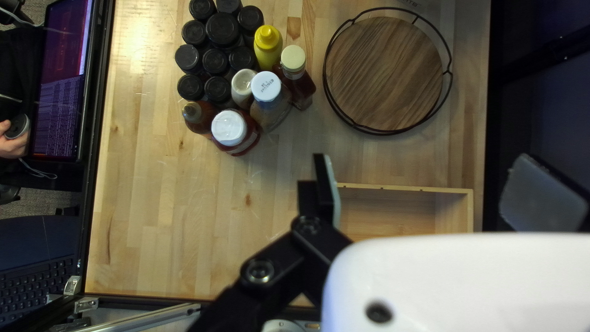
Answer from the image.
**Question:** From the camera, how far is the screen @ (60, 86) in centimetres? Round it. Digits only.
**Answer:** 68

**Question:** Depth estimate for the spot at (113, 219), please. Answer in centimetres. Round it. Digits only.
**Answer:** 64

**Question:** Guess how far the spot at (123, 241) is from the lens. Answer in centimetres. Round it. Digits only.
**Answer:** 63

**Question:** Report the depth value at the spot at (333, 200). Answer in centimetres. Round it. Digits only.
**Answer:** 12

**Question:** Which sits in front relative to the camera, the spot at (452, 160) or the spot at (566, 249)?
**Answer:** spot at (566, 249)

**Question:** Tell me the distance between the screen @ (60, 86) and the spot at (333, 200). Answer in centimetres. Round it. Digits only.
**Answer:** 77

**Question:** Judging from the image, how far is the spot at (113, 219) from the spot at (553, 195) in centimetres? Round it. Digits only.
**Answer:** 69

